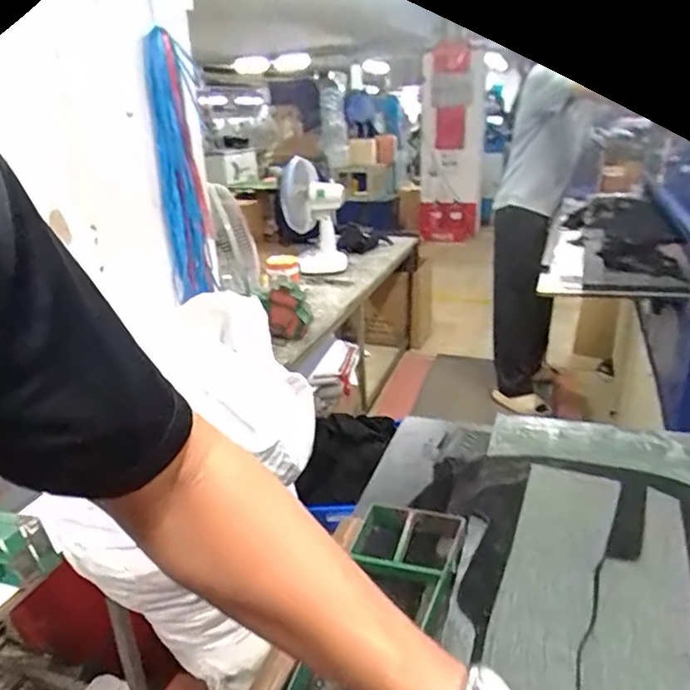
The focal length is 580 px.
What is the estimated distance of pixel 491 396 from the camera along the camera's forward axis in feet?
8.601

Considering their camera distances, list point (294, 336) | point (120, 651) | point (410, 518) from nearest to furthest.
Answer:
point (410, 518) < point (120, 651) < point (294, 336)

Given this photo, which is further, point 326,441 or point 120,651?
point 326,441

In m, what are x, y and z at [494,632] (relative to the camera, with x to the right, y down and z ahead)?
(0.130, 0.250, 0.500)

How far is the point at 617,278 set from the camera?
53.78 inches

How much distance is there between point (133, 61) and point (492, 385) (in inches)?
76.84

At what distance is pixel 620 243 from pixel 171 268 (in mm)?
1197

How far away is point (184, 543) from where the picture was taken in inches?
14.37

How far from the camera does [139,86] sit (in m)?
1.237

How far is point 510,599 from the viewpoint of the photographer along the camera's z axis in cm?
52.4

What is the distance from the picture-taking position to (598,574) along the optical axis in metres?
0.549

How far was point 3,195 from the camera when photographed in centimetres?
24.3

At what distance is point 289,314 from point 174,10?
0.993 meters

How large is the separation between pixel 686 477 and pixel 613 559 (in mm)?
161

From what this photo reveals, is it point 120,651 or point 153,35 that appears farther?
point 120,651

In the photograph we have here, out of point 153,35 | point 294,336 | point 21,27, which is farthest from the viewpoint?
point 294,336

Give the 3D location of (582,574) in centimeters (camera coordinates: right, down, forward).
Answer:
(22.5, 21.8, 54.7)

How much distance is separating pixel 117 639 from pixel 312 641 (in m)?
1.225

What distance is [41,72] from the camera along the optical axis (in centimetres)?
103.1

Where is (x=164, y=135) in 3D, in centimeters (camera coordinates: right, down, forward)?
(-40.8, -47.4, 130.0)

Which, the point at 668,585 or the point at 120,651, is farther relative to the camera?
the point at 120,651

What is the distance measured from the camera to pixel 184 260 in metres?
1.414

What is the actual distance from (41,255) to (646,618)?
540mm
